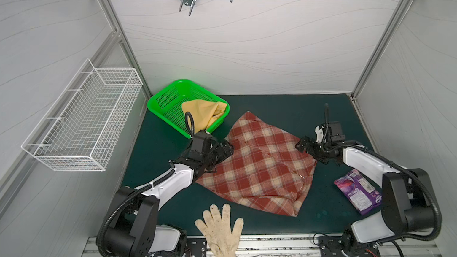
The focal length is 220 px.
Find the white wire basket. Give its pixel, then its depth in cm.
(80, 130), 69.6 cm
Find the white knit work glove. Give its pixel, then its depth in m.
(223, 239), 0.768 m
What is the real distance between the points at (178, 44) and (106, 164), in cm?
62.8
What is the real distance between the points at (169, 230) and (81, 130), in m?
0.426
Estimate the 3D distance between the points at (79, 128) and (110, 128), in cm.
15.2
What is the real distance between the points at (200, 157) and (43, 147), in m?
0.411
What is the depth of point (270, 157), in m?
0.971
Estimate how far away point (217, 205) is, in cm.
84.6
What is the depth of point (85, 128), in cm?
69.9
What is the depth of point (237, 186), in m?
0.897
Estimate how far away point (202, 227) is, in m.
0.796
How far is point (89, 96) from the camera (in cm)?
74.6
